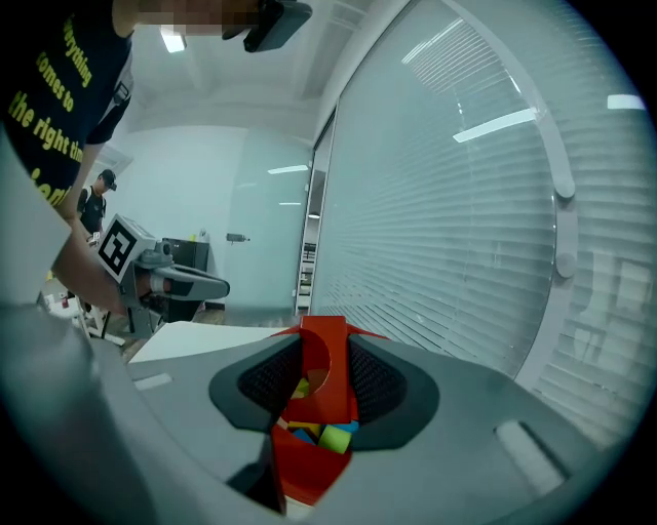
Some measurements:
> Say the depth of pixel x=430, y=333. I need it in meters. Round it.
Around 0.28m.
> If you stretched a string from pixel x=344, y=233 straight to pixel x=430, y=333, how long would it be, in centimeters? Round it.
Around 55cm.
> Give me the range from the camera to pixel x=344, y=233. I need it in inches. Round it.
Around 29in.
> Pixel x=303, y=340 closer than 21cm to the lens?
Yes.
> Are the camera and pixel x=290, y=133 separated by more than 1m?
Yes.
